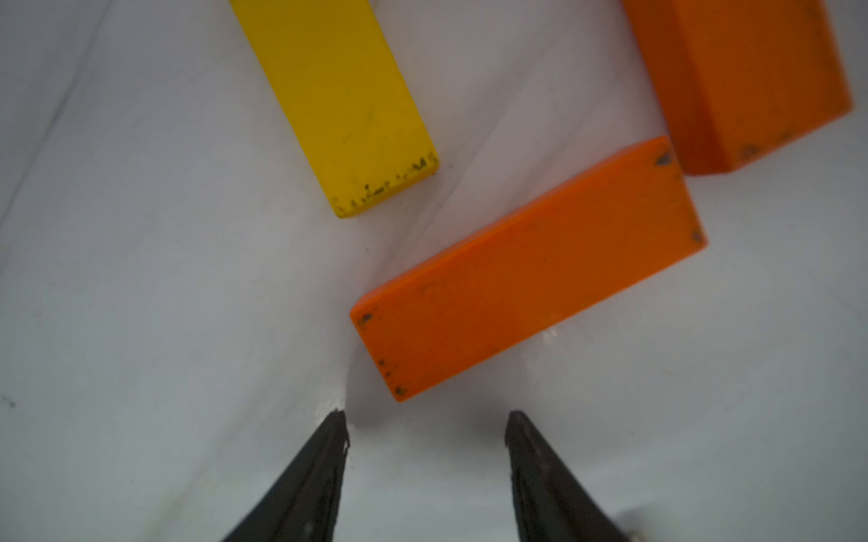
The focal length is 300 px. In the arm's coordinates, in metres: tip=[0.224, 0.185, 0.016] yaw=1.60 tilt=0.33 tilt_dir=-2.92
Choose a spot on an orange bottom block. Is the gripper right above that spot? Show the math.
Orange bottom block: at (525, 267)
Spot straight below the gripper: (427, 414)
Error right in the image: about 0.027 m
Error up in the image: about 0.051 m
Image right, in the arm's axes = (cos(yaw), sin(yaw)) = (cos(1.60), sin(1.60)) = (-0.029, 1.000)
Image up, in the arm's axes = (-sin(yaw), cos(yaw)) = (-1.000, -0.029)
Move = error right * image right + error up * image up = 0.027 * (-0.029, 1.000) + 0.051 * (-1.000, -0.029) = (-0.052, 0.026) m
New position = tip + move = (0.224, 0.185) + (-0.052, 0.026) = (0.172, 0.211) m
Length of the move = sqrt((-0.052)^2 + 0.026^2) = 0.058 m
Lined up (within 0.02 m)? 0.058 >= 0.02, so no
